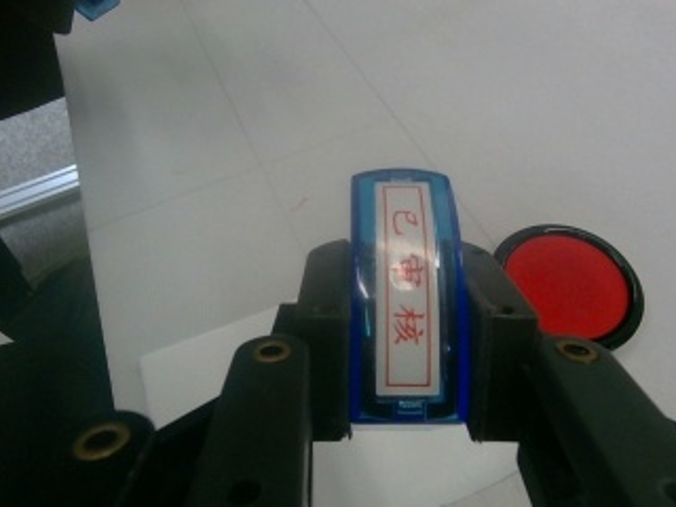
Q1. what is distance of the surface at [400, 343] to the camera
A1. I'd estimate 8 centimetres.

Q2. Quick one: the surface at [186, 334] nearer the lens than the surface at [482, 385]? Return a boolean.
A2. False

Q3. Give me the range from the camera to the surface at [429, 326].
A3. Close to 8 centimetres.

